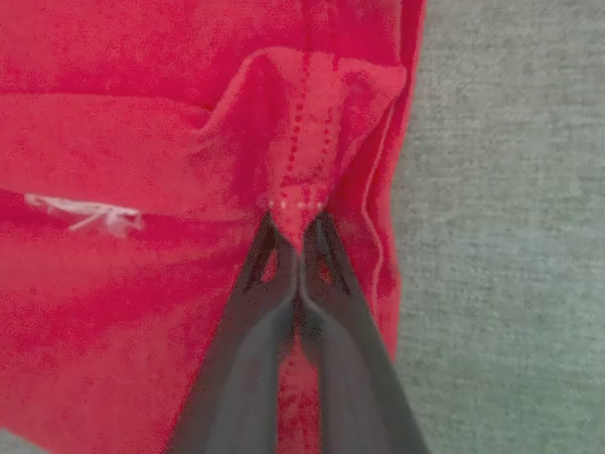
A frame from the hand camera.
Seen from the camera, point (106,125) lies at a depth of 0.096 m.
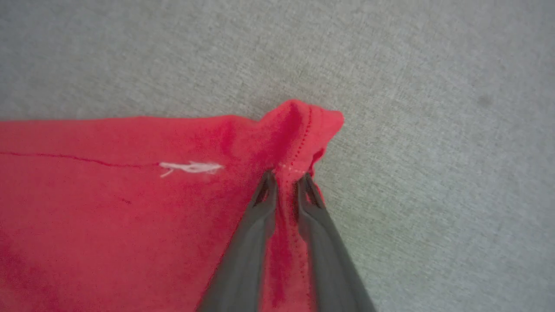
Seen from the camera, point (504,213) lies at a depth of 0.117 m.
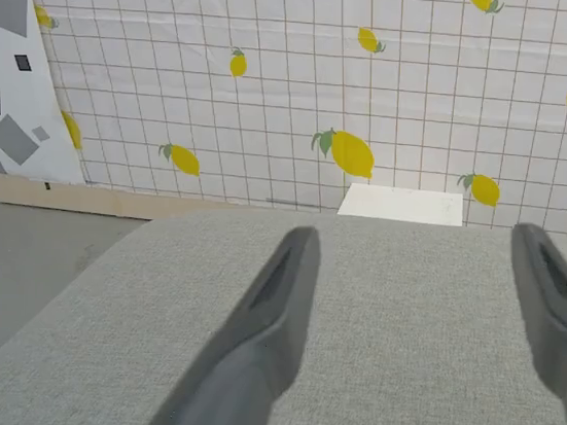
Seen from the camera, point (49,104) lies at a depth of 1.110 m.
